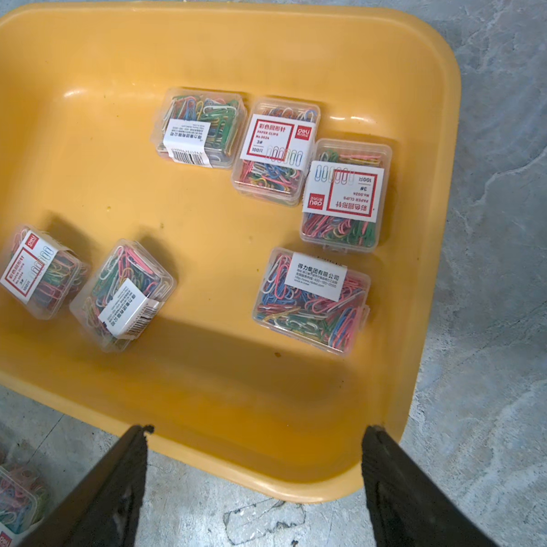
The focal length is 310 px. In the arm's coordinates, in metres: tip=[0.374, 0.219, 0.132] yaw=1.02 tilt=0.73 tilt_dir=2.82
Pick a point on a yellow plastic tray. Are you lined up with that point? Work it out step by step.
Yellow plastic tray: at (258, 409)
Going straight down, the gripper lands at: (287, 394)
Gap right in the image: about -0.020 m
Gap up in the image: about -0.010 m
Image right, in the arm's axes = (cos(yaw), sin(yaw)) = (cos(1.02), sin(1.02)) = (0.523, 0.852)
Image up, in the arm's axes = (-sin(yaw), cos(yaw)) = (-0.852, 0.523)
Move = gap right * image right + gap up * image up = -0.020 * (0.523, 0.852) + (-0.010) * (-0.852, 0.523) = (-0.002, -0.022) m
New position = tip + move = (0.374, 0.219) + (-0.002, -0.022) = (0.372, 0.197) m
Distance to move = sqrt((-0.002)^2 + (-0.022)^2) = 0.022 m
Lined up (within 0.02 m)? 0.022 >= 0.02, so no
